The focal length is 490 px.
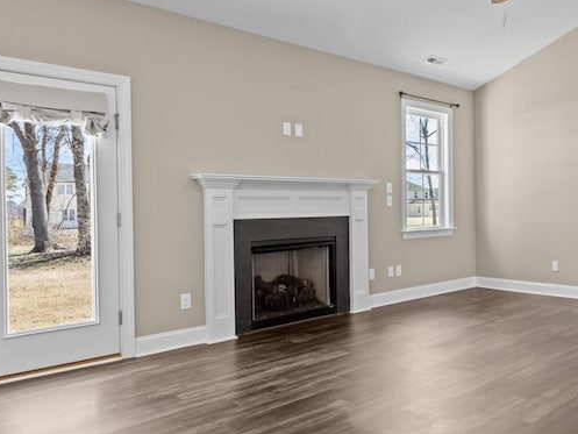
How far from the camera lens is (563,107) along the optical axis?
5.70 metres

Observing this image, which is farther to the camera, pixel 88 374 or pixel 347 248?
pixel 347 248

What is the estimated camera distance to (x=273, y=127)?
4.63 metres

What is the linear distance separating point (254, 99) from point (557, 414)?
3357 millimetres

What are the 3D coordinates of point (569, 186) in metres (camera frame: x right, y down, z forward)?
(3.30, -0.36, 5.69)

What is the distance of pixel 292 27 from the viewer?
177 inches

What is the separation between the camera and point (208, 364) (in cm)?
347

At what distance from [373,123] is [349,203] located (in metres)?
1.02

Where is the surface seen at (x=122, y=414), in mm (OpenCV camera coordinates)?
(-882, 1050, 2609)

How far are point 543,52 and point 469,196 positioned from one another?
6.46 ft

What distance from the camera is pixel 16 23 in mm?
3306

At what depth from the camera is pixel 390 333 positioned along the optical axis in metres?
4.22

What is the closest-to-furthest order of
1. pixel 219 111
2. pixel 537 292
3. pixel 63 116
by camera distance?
pixel 63 116 → pixel 219 111 → pixel 537 292

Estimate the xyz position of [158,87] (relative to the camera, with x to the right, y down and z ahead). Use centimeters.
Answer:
(-103, -103, 391)

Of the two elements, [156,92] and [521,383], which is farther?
[156,92]

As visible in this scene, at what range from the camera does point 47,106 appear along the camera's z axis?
11.1ft

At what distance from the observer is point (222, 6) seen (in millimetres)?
4024

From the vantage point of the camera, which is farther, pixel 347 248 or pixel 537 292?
pixel 537 292

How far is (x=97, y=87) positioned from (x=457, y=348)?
11.0 feet

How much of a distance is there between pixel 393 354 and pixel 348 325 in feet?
3.23

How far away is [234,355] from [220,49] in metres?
2.57

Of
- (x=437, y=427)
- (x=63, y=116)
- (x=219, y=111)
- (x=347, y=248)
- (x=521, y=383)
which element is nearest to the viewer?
(x=437, y=427)

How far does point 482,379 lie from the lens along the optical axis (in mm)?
3002
